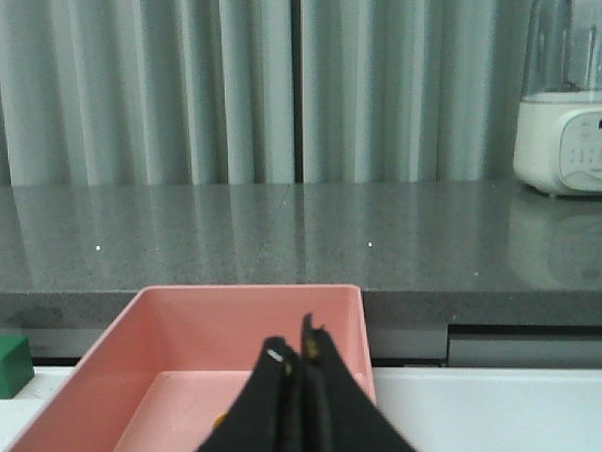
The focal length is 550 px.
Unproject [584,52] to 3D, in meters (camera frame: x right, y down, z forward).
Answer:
(0.485, -0.296, 0.958)

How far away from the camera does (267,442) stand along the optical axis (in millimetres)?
75

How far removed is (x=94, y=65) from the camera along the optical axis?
1.181m

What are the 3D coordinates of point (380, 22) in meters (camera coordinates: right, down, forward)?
(0.161, -0.415, 1.129)

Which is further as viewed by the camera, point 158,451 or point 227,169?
point 227,169

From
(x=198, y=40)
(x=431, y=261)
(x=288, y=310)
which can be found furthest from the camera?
(x=198, y=40)

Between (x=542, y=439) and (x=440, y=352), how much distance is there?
0.147m

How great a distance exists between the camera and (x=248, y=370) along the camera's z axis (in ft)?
2.017

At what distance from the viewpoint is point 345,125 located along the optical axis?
1207 millimetres

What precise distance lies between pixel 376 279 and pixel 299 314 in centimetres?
10.2

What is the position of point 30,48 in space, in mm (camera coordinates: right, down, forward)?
(-589, -387, 1192)

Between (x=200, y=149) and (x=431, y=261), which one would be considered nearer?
(x=431, y=261)

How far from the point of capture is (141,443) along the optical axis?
1.634 feet

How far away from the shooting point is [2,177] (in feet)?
4.273

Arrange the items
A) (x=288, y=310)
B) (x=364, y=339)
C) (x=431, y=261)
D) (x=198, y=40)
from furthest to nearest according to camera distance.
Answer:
1. (x=198, y=40)
2. (x=431, y=261)
3. (x=288, y=310)
4. (x=364, y=339)

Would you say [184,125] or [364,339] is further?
[184,125]

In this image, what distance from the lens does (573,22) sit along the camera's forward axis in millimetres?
957

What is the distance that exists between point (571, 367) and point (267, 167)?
30.64 inches

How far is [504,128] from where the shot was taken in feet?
3.902

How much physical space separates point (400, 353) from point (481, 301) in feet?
0.361

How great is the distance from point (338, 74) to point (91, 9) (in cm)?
53.8

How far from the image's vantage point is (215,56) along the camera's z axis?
1.185 meters

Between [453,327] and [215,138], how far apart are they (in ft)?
2.531
